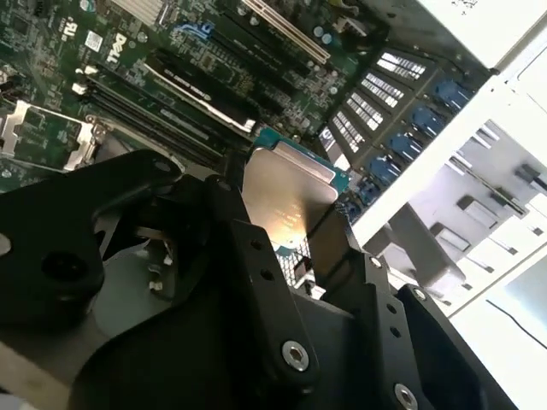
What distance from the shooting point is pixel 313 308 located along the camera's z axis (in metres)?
0.085

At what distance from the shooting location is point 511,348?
60.3 centimetres

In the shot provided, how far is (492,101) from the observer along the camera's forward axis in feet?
0.580

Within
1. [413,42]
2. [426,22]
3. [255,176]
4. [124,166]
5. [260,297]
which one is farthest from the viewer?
[413,42]

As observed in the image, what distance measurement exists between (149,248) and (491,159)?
41.2cm

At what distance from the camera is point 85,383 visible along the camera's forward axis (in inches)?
2.03

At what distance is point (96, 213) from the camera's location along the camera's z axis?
77 mm

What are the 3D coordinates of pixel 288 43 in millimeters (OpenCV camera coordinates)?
(14, -141, 293)

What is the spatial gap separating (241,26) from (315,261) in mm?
231

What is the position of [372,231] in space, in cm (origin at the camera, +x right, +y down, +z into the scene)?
(6.4, 1.7, 21.7)

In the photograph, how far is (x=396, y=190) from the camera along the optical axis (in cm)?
20.3

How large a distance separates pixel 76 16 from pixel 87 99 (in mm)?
67

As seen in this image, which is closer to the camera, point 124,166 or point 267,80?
point 124,166

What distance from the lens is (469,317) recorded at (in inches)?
21.27

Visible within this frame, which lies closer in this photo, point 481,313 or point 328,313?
point 328,313

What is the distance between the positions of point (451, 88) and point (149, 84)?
249 mm

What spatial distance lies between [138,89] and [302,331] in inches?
11.98

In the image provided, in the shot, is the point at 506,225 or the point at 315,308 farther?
the point at 506,225

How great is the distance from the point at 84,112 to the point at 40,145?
0.201ft

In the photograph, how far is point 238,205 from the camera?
0.106 meters

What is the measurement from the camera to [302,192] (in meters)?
0.144

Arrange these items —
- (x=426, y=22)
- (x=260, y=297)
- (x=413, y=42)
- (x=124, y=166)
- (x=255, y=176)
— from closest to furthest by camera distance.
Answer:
(x=260, y=297), (x=124, y=166), (x=255, y=176), (x=426, y=22), (x=413, y=42)

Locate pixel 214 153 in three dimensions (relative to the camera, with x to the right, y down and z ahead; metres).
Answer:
(-0.058, -0.051, 0.339)
